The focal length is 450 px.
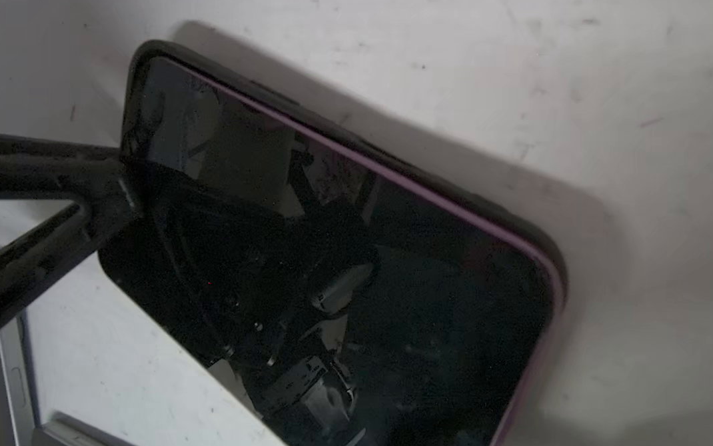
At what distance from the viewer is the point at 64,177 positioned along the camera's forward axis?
14.7 cm

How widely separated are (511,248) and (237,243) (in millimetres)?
83

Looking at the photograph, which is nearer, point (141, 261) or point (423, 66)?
point (423, 66)

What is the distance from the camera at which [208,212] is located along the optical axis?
14.9 cm

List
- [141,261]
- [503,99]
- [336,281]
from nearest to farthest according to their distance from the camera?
[503,99] → [336,281] → [141,261]

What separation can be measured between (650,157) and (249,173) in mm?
103

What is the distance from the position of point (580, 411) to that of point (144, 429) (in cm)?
17.2

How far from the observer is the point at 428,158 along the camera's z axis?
11.1 cm

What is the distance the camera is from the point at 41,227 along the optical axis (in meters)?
0.155

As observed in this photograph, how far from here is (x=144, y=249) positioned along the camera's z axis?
171 mm

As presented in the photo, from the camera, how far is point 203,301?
0.508 feet

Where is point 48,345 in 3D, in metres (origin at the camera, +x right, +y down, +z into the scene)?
(-0.136, 0.054, 0.238)

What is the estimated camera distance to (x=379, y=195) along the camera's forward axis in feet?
0.359

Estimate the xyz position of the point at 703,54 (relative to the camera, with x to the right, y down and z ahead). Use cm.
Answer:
(6.5, -3.0, 7.4)

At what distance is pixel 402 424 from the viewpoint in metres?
0.110

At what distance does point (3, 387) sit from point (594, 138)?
0.924 feet

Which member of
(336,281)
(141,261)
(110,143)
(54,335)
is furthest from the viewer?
(54,335)

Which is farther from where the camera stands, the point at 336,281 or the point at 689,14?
the point at 336,281

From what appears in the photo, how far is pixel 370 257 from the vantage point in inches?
4.43

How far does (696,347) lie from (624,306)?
0.015 metres

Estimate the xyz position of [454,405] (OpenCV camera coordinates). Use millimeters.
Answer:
(23, 40, 101)

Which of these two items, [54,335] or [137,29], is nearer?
[137,29]

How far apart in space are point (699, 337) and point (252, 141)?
11.9 centimetres
